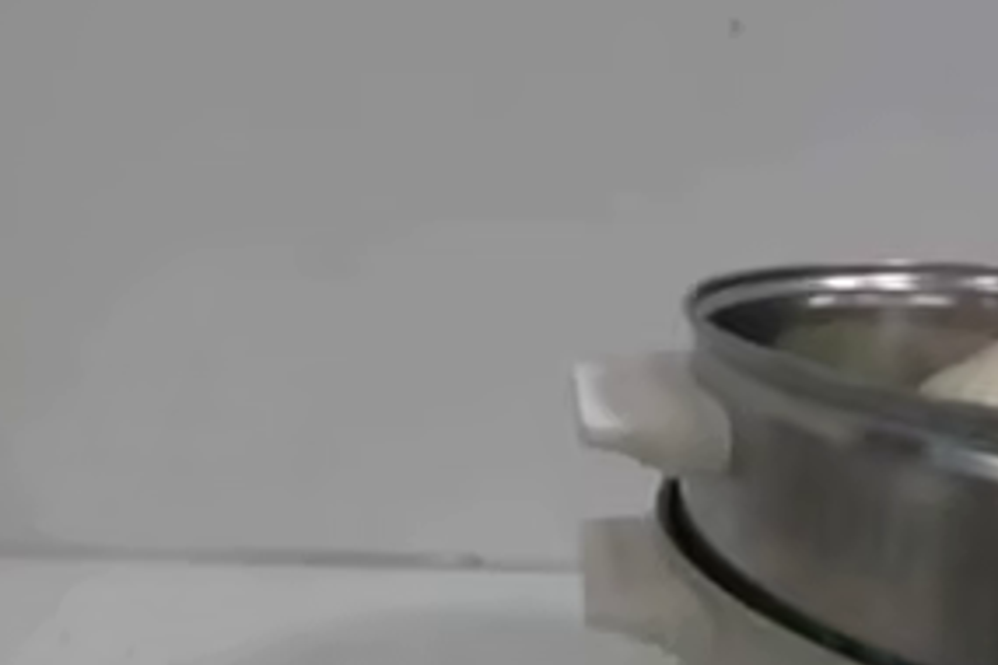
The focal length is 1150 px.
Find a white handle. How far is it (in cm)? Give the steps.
Pixel: (649, 414)
Opposite edges: (579, 414), (723, 414)
Span in pixels = 723 - 579 = 144 px
Real span ~ 4.3 cm
Depth = focal length * real span / span in pixels = 1150 * 4.3 / 144 = 34.3 cm
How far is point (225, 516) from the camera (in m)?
0.716
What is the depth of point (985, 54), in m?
0.624
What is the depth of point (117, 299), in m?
0.673
